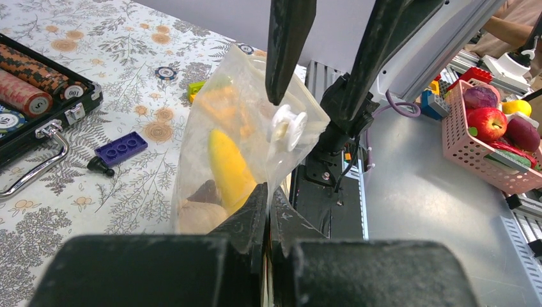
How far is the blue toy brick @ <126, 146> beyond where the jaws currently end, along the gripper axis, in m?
0.19 m.

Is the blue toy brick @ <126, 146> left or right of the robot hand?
Left.

